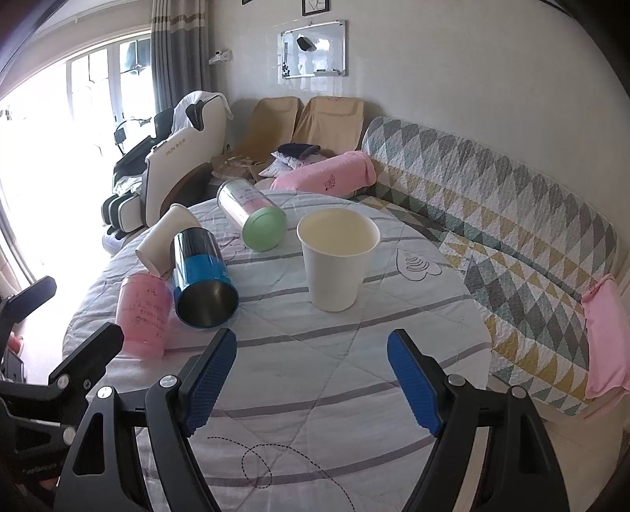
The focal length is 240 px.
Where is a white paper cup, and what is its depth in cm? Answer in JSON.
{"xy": [338, 239], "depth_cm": 22.0}
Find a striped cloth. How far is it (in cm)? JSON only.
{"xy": [311, 425], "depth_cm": 15.9}
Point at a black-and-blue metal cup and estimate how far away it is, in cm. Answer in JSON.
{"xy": [206, 297], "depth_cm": 21.4}
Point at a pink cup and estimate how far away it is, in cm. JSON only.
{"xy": [145, 299], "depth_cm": 18.6}
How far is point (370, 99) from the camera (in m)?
1.189
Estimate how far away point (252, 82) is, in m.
1.652
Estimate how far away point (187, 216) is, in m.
0.289
